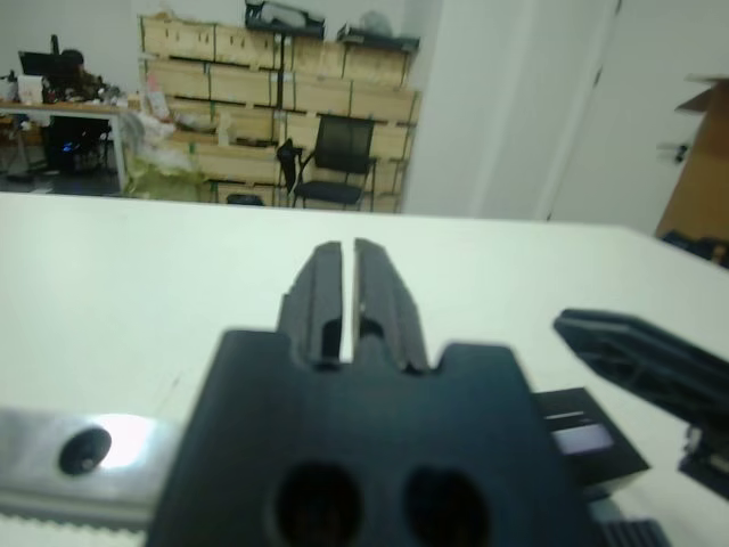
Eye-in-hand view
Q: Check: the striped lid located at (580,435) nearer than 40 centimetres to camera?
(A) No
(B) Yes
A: (B)
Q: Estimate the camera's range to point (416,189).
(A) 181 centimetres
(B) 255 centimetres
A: (B)
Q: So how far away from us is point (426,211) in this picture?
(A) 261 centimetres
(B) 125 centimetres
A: (A)
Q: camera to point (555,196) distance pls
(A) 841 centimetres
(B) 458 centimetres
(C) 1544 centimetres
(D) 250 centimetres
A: (D)
